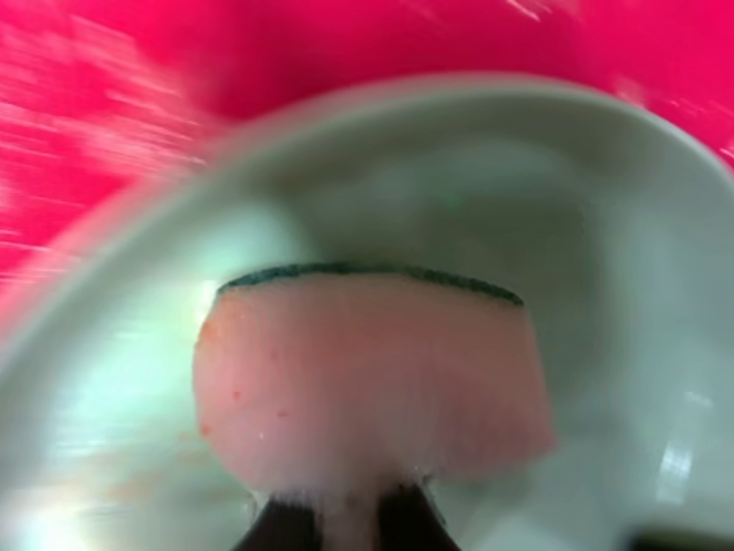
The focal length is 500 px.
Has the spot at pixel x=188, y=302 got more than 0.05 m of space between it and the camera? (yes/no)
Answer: Yes.
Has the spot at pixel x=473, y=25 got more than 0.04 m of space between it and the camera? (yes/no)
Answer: Yes.
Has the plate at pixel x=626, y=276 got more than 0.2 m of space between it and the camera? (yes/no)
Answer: No.
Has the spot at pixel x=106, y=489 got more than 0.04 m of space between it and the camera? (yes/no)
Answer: Yes.
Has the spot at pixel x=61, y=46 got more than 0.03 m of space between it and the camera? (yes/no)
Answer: Yes.
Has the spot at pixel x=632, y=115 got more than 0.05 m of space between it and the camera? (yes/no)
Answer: Yes.
